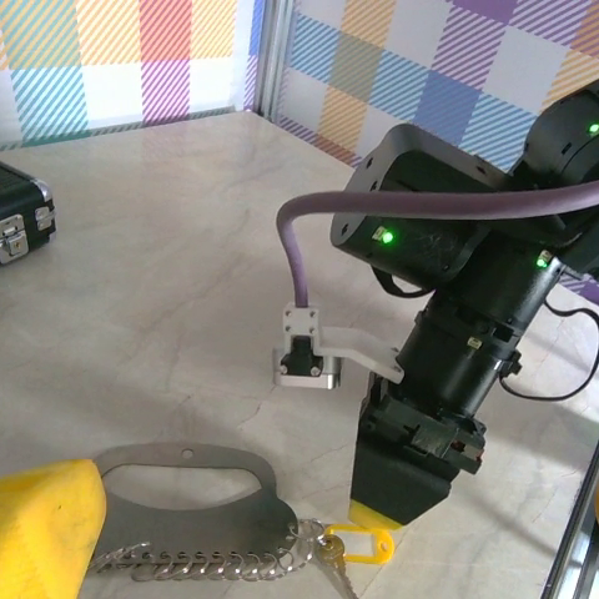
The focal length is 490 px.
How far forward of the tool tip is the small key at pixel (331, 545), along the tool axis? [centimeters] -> 14.6 cm
